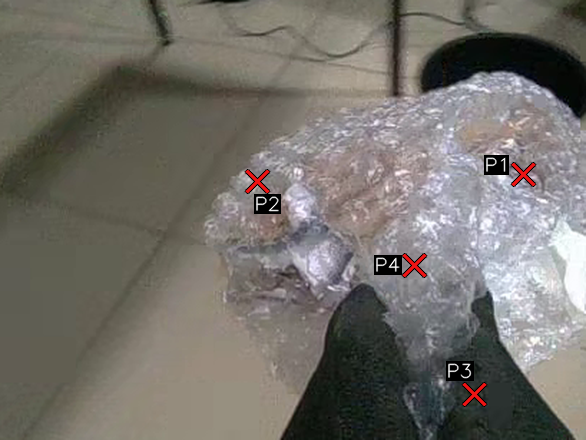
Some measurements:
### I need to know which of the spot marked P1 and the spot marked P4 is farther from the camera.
the spot marked P1

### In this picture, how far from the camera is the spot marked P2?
approximately 131 mm

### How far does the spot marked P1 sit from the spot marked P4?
approximately 47 mm

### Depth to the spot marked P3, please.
approximately 63 mm

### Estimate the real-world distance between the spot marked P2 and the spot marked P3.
approximately 79 mm

